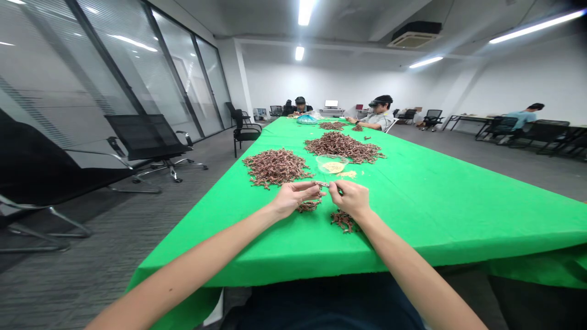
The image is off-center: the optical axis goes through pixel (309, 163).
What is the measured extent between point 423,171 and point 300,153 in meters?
0.606

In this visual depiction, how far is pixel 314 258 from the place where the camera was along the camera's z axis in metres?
0.290

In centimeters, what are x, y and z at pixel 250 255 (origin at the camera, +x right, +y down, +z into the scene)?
(-11.6, 23.9, 28.4)

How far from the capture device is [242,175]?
1.835ft

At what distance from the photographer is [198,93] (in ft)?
17.875

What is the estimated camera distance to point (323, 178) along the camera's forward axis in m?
0.571

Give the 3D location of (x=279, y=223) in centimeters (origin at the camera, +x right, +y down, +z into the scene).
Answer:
(-7.3, 19.5, 35.6)

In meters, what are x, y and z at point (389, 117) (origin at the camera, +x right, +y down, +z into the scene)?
(1.074, -0.827, 1.932)

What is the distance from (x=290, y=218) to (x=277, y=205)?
94 mm

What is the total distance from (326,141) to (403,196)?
0.534m

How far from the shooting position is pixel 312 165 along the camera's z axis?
2.218 feet

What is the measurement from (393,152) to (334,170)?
0.535 meters

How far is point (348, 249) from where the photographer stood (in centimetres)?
29.9

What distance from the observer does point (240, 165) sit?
2.100ft

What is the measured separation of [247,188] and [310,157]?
394 mm

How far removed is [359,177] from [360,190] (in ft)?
0.925

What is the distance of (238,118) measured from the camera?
7.403 ft

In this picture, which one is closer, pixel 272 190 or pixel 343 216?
pixel 343 216

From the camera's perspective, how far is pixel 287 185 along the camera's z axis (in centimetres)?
35.8
